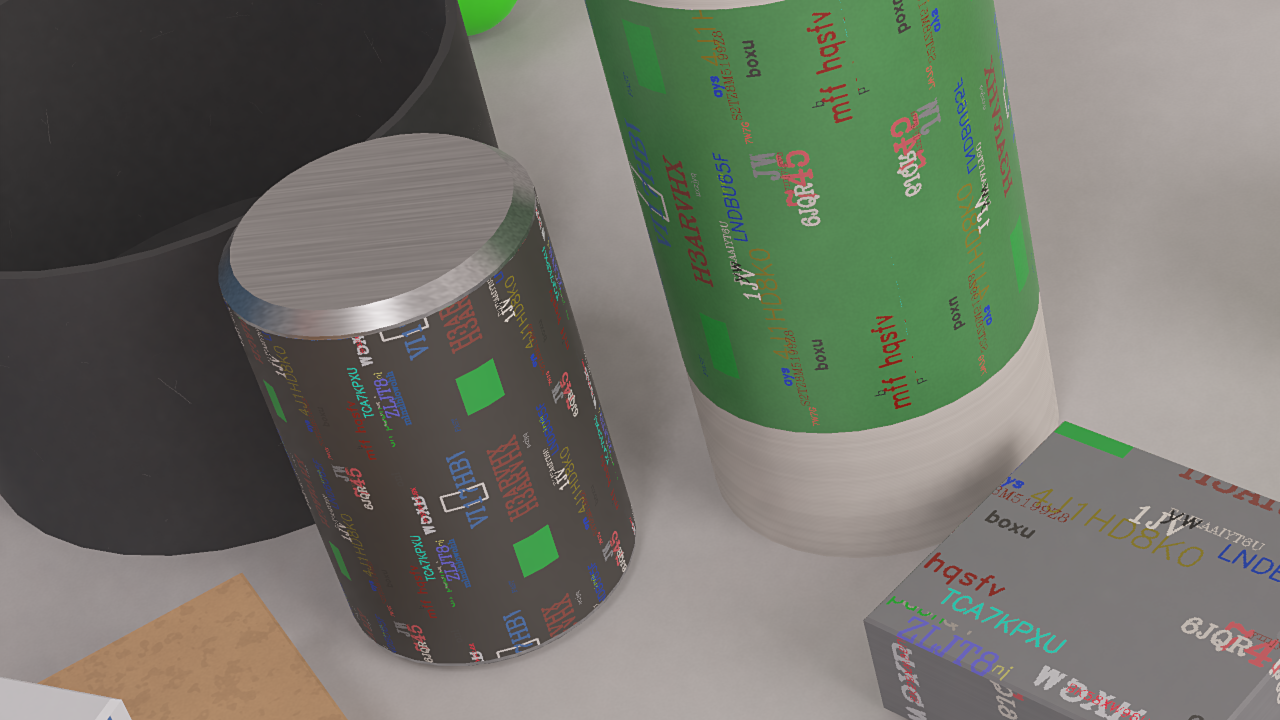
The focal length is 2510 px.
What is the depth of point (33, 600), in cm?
66.1
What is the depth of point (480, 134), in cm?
66.8
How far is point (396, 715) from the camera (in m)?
0.597
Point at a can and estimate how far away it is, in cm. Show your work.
Pixel: (433, 395)
Endpoints: (341, 149), (540, 647)
Size in pixels = √((540 - 341)² + (647 - 149)²) = 536 px
True size ≈ 12.6 cm
Depth = focal length · true size / size in pixels = 2510 · 12.6 / 536 = 59.0 cm
